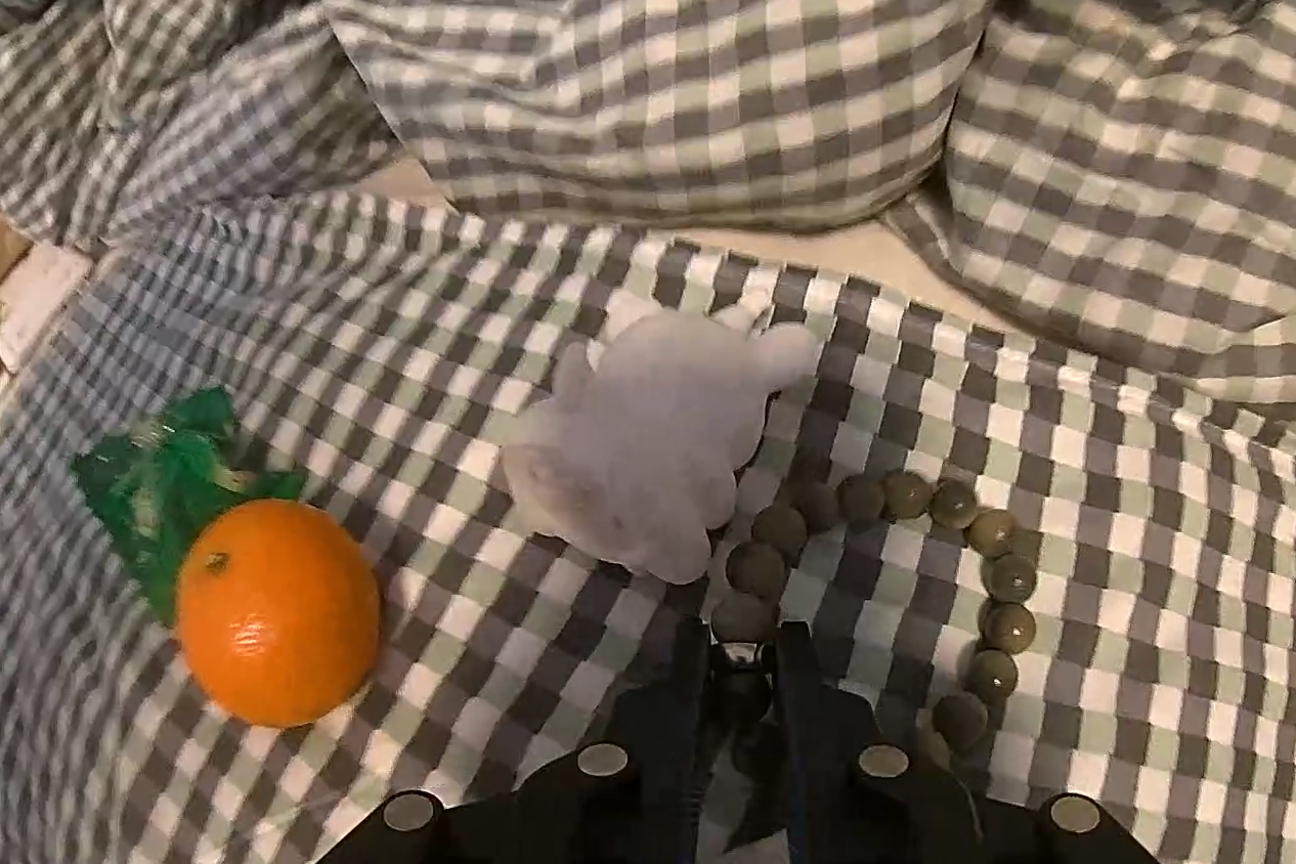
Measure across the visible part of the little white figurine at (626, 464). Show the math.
Real size: about 5.9 cm
Edges: (582, 549), (706, 316)
Size in pixels = sqrt((706 - 582)^2 + (549 - 316)^2) = 264 px
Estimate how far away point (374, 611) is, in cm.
12.7
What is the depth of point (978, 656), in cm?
12.9
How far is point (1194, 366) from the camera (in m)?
0.145
